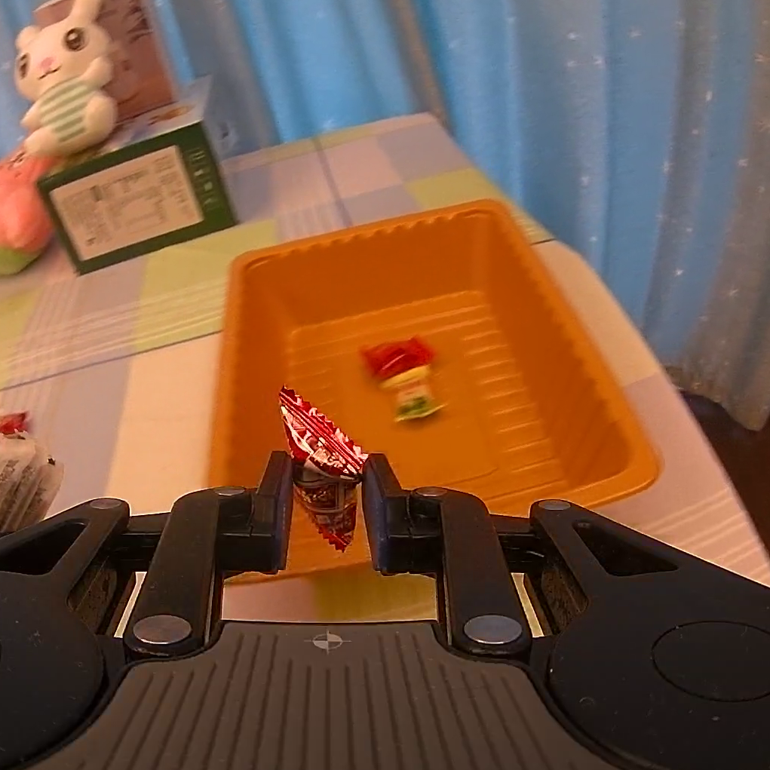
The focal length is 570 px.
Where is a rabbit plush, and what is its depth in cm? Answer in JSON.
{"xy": [62, 70], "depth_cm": 52.1}
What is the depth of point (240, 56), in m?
0.740
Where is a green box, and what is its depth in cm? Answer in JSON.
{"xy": [149, 189], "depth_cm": 57.5}
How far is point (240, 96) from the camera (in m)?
0.776
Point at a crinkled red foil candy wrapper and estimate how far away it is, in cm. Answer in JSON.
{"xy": [329, 464], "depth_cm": 13.7}
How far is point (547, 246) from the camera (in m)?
0.465
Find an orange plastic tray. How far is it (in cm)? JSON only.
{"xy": [535, 421], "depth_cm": 33.2}
